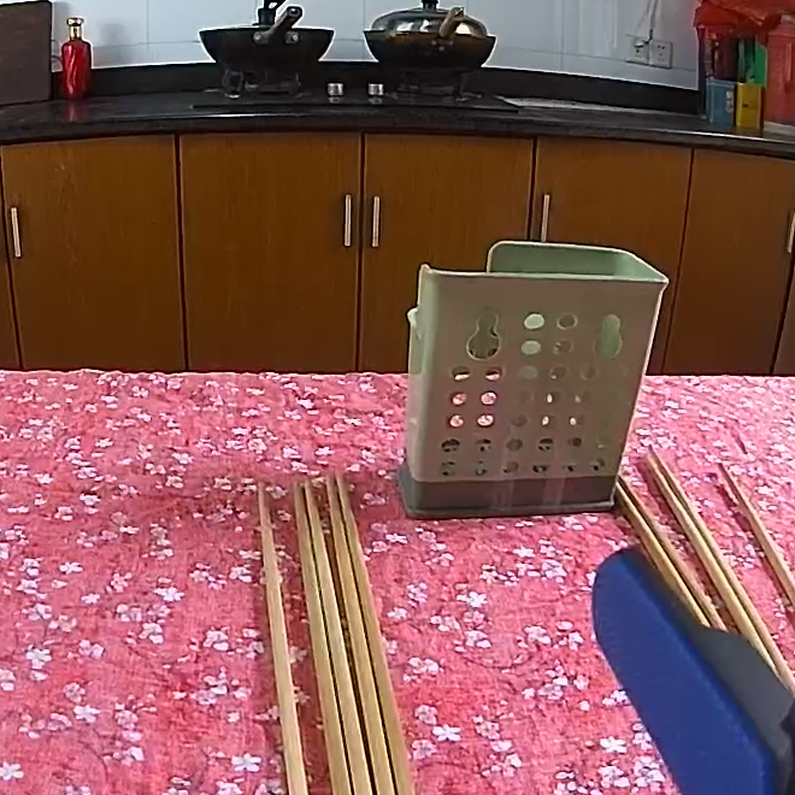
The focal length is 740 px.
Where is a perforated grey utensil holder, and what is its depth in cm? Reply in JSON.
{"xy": [530, 348], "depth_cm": 37.0}
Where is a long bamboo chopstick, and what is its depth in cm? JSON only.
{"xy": [383, 675], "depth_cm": 29.2}
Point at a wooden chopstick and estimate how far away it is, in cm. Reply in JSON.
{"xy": [269, 549], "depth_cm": 37.7}
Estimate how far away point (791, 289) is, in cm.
165.7
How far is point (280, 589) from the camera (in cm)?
34.8
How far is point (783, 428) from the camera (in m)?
0.50
